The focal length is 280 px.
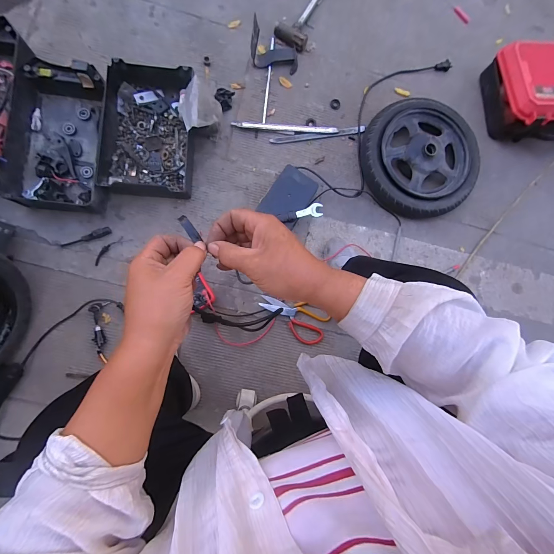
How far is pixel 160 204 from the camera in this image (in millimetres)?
785

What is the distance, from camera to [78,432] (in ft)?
0.752

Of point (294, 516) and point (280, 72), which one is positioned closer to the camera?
point (294, 516)

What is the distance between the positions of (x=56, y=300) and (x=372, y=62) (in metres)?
1.155

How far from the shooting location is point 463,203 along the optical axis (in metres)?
0.863

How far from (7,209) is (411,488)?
41.73 inches

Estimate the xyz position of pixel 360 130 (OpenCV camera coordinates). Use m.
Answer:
(0.253, -0.446, 0.858)

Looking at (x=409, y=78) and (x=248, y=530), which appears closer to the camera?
(x=248, y=530)

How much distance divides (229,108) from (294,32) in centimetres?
29.2

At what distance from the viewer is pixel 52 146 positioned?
749 millimetres

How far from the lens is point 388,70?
898 mm

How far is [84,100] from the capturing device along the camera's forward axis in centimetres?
78.5

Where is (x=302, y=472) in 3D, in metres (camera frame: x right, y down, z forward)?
(0.022, 0.170, 0.246)

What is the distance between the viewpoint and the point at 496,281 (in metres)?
0.872

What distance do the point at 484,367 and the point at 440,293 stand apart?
7.1cm

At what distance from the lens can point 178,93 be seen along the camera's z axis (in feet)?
2.548

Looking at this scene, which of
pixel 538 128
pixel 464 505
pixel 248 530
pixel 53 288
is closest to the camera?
pixel 464 505

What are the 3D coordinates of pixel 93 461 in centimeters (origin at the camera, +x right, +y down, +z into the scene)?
(-14.5, 14.6, 22.4)

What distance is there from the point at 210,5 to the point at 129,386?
3.621 ft

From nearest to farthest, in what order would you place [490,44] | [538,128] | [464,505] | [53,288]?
[464,505]
[53,288]
[538,128]
[490,44]

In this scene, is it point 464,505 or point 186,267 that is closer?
point 464,505

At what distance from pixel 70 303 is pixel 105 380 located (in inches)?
25.76

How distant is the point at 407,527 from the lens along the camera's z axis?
0.548 ft
